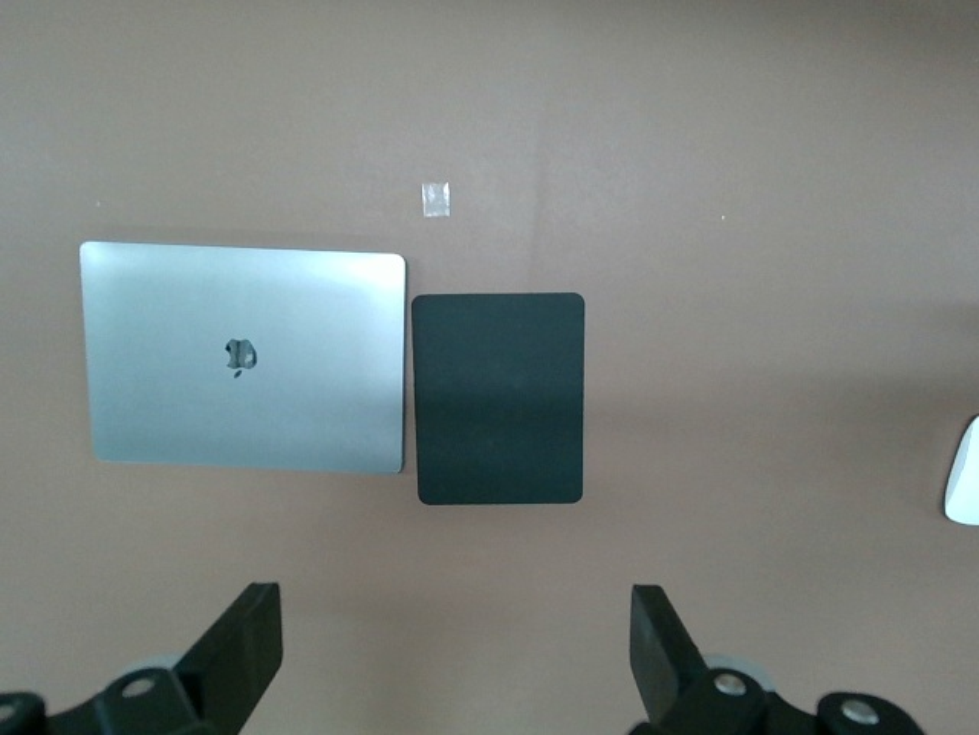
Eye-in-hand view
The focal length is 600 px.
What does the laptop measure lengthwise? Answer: 0.300 m.
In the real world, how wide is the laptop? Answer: 0.211 m.
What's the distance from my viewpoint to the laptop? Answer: 0.553 m.
